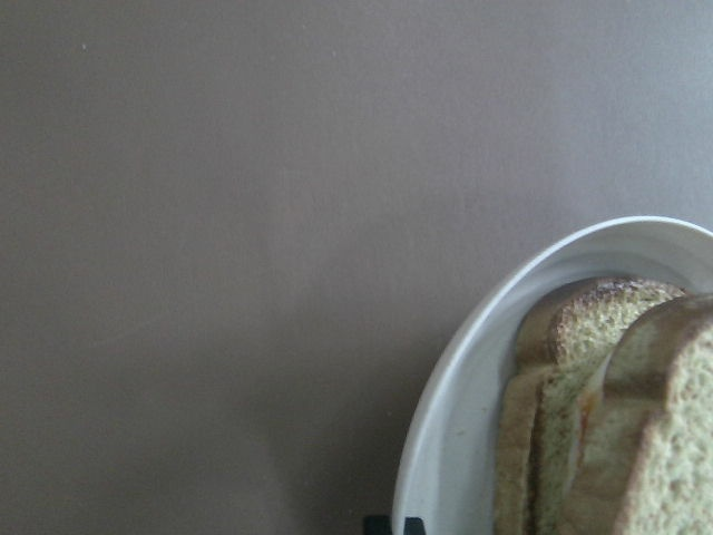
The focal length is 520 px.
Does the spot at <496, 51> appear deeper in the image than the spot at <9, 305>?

Yes

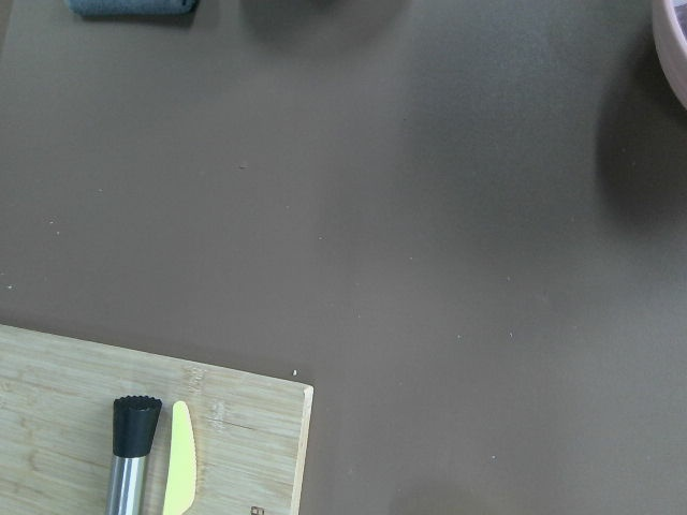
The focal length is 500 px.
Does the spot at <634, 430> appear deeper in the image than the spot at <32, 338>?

No

